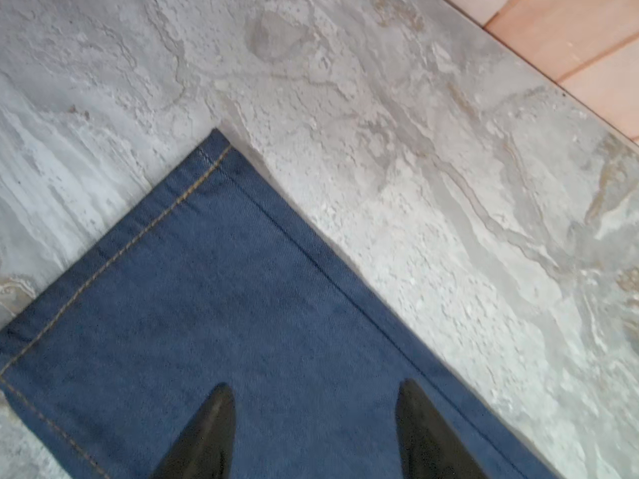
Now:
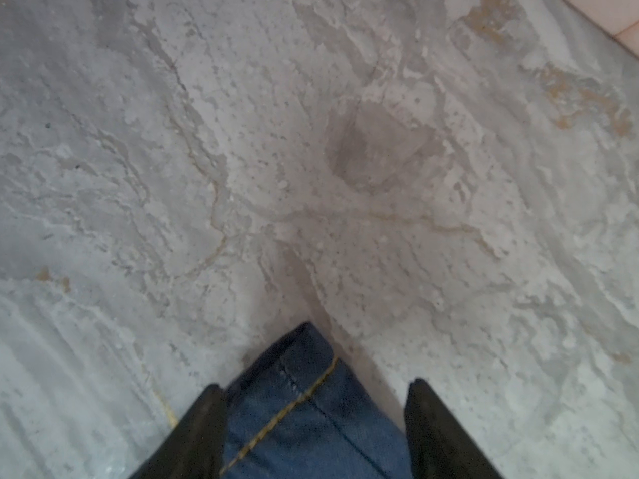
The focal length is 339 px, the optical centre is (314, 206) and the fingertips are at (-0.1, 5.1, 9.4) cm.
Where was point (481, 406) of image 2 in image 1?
[340, 183]
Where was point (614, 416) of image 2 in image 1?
[417, 187]
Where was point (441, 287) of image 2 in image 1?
[315, 116]
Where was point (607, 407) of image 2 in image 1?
[413, 182]
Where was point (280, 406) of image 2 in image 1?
[200, 172]
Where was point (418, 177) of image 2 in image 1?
[300, 54]
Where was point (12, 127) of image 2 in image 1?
[48, 22]
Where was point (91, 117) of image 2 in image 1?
[98, 17]
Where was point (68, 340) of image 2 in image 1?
[89, 148]
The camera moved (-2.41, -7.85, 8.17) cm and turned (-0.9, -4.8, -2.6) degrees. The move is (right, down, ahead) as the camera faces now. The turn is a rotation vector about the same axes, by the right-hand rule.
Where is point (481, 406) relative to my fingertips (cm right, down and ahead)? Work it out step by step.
Match in image 1: (340, 183)
Lens distortion: small
With the camera's turn undone = (340, 183) rotated by (0.9, 4.8, 2.6) degrees = (370, 179)
Disparity in y = 179 - 406 = -227 px
Pixels from centre = 179 - 206 = -27 px
Depth = (focal length · move down - pixels from centre · move ahead) / disparity = (339 · (-7.85) - (-27) · 8.17) / (-227) = (-2661.15 - (-220.59)) / (-227) = -2440.56 / (-227) = 10.8 cm
Right of the camera ≈ 5.3 cm
Down from the camera ≈ 6.0 cm
From the fingertips = (right, down, depth) - fingertips = (5.3, 6.0, 10.8) - (-0.1, 5.1, 9.4) = (5.4, 0.9, 1.4) cm
If I closed now, would that point be between the fingertips? no
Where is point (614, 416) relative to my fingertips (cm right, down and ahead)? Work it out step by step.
Match in image 1: (417, 187)
Lens distortion: small
With the camera's turn undone = (417, 187) rotated by (0.9, 4.8, 2.6) degrees = (450, 187)
Disparity in y = 187 - 416 = -229 px
Pixels from centre = 187 - 206 = -19 px
Depth = (focal length · move down - pixels from centre · move ahead) / disparity = (339 · (-7.85) - (-19) · 8.17) / (-229) = (-2661.15 - (-155.23)) / (-229) = -2505.92 / (-229) = 10.9 cm
Right of the camera ≈ 9.7 cm
Down from the camera ≈ 6.3 cm
From the fingertips = (right, down, depth) - fingertips = (9.7, 6.3, 10.9) - (-0.1, 5.1, 9.4) = (9.8, 1.2, 1.5) cm
If I closed now, would that point be between the fingertips? no
